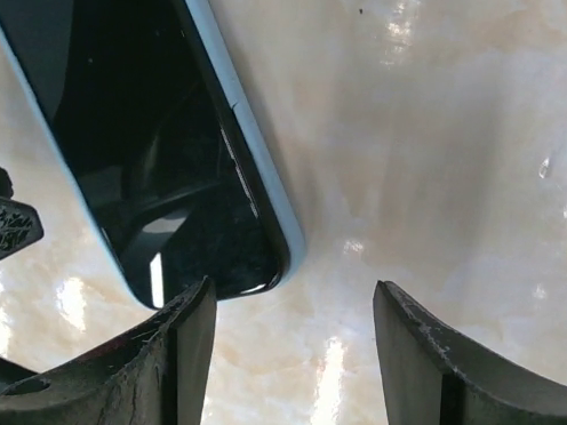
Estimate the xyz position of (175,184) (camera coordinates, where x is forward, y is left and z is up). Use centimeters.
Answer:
(17.6, 3.8, 1.0)

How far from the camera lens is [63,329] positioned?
9.41 inches

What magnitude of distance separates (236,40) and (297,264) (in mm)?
78

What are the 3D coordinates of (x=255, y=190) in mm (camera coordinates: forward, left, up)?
(166, 9, 7)

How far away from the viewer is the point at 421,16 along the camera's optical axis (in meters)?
0.136

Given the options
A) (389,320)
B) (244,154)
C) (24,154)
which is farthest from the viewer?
(24,154)

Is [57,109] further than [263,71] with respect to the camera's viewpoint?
Yes

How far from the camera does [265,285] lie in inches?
6.93

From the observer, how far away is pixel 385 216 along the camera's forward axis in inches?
6.30

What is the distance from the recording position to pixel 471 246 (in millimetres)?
153

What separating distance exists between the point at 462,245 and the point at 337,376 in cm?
7.4

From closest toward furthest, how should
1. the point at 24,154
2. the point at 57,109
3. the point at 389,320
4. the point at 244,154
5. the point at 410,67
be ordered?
1. the point at 389,320
2. the point at 410,67
3. the point at 244,154
4. the point at 57,109
5. the point at 24,154

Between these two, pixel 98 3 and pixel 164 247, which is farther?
pixel 164 247

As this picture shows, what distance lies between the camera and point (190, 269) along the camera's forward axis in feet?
0.613

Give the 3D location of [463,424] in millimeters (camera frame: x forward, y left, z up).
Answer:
(67, -25, -29)

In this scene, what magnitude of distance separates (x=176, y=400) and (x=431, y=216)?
0.095m

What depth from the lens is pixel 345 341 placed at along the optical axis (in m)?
0.183

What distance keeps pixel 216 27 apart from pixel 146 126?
41 millimetres

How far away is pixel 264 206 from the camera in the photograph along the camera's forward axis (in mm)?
167

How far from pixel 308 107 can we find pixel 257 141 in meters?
0.020

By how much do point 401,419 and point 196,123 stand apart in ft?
0.359

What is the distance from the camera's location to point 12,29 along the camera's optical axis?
182 millimetres

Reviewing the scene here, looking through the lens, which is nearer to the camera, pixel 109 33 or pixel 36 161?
pixel 109 33
